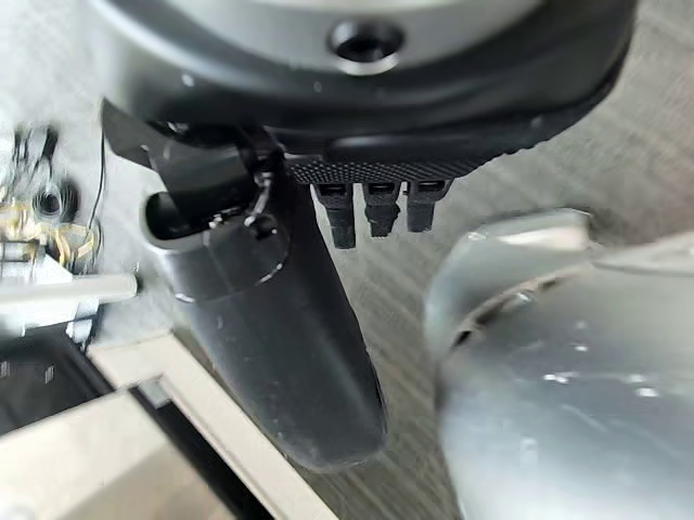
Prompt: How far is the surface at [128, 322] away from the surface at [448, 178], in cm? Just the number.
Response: 103.0

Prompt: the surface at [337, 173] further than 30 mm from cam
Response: Yes

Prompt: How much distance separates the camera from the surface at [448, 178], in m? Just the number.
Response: 0.078

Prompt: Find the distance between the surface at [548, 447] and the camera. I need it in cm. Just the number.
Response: 12.7

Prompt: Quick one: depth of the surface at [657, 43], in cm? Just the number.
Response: 50.5

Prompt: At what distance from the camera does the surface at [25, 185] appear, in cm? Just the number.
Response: 101.6

